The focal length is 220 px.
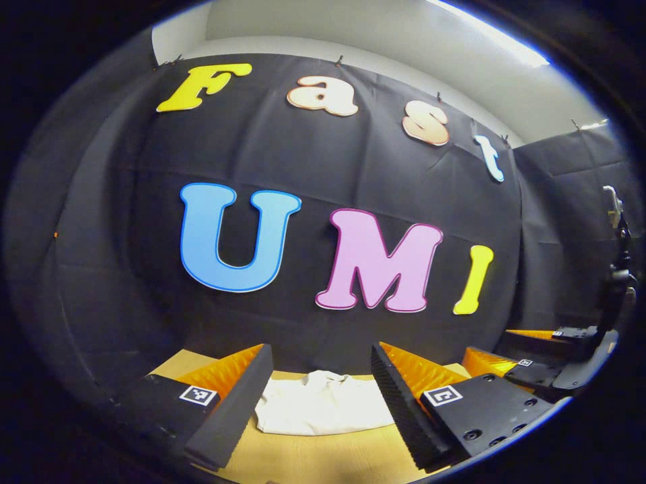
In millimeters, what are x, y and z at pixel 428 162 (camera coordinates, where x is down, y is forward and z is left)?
(-317, 635, -367)

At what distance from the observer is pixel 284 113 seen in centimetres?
58.4

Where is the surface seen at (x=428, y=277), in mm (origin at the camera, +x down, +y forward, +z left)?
(130, 625, -340)

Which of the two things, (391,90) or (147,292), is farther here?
(391,90)

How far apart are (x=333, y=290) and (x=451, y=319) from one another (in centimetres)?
47.7

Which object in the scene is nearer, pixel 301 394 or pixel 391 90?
pixel 301 394

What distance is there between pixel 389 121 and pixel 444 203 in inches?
14.98

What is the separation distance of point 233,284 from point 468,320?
861 mm

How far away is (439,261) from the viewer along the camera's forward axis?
631mm

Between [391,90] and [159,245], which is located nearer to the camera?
[159,245]

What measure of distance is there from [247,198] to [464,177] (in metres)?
0.764

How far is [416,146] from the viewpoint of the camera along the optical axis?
0.633 m

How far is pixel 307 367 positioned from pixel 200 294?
1.481ft

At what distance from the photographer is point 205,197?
1.816ft

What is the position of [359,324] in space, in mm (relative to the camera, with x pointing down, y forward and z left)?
(294, 624, -116)

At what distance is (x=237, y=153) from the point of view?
567 mm

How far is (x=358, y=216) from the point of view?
0.603 m

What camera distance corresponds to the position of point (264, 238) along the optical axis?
0.577 m

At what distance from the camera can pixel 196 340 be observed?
591mm

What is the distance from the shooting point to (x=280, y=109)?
583 millimetres

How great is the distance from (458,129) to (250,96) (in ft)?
2.759
